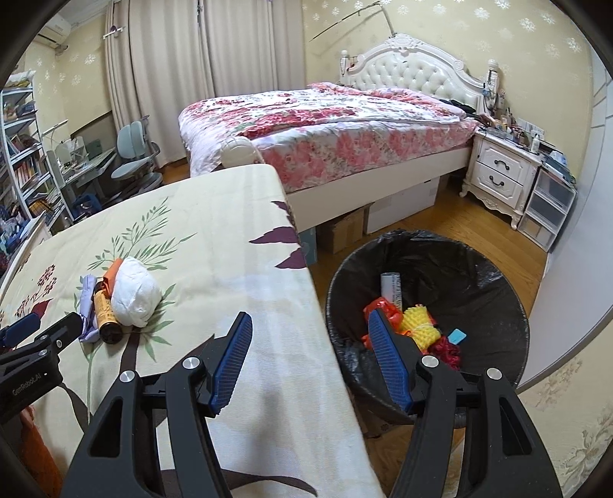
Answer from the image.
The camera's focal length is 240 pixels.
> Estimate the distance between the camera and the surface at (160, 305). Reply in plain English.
Depth: 169 mm.
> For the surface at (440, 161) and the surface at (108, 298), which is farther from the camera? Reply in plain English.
It would be the surface at (440, 161).
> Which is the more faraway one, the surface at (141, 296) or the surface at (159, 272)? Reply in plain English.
My answer is the surface at (159, 272).
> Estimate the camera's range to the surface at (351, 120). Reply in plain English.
734 mm, roughly.
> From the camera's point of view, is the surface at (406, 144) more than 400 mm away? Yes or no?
Yes
